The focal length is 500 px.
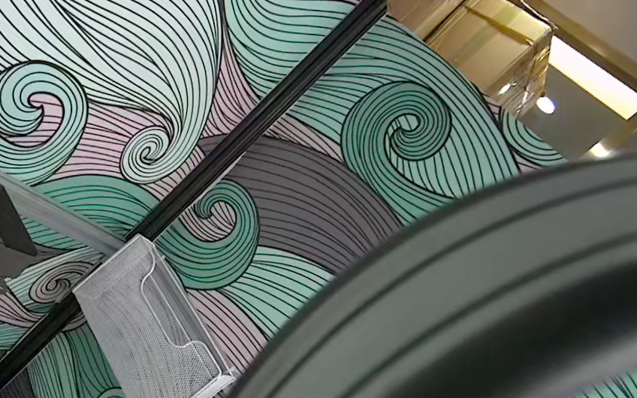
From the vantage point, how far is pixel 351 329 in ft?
0.214

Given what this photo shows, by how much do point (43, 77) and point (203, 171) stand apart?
1.154 ft

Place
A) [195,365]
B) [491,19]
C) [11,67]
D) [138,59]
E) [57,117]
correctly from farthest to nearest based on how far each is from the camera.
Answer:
[491,19], [195,365], [138,59], [57,117], [11,67]

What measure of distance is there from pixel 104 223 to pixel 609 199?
2.708 ft

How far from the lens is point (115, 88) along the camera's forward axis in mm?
644

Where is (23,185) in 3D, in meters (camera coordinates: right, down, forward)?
(-0.391, -0.023, 0.609)

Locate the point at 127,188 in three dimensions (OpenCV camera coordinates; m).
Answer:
(-0.308, -0.020, 0.781)

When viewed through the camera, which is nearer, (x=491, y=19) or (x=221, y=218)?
(x=221, y=218)

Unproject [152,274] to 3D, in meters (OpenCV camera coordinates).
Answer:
(-0.261, 0.109, 0.759)

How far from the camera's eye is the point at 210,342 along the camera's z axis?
743 mm

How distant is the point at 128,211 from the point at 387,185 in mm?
415

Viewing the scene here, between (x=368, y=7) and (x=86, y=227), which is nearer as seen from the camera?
(x=86, y=227)

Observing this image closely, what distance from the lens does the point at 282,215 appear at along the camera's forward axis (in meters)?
0.846

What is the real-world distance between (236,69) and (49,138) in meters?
0.299

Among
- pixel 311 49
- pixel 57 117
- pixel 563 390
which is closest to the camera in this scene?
pixel 563 390

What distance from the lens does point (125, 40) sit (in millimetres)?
612

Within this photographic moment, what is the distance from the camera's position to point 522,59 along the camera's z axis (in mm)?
2058

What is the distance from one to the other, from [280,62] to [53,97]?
0.380m

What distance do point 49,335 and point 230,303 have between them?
366 millimetres

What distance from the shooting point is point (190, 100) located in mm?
760

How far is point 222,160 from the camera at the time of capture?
0.874 m

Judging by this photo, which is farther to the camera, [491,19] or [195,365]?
[491,19]

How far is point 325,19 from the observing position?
86.6 centimetres
